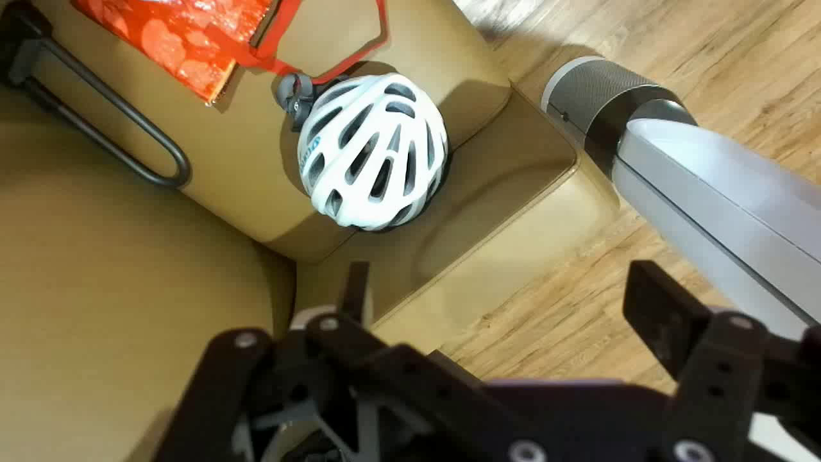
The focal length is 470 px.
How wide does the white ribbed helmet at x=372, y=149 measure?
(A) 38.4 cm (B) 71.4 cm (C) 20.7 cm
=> C
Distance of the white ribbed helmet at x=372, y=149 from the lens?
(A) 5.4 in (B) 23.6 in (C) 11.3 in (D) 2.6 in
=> B
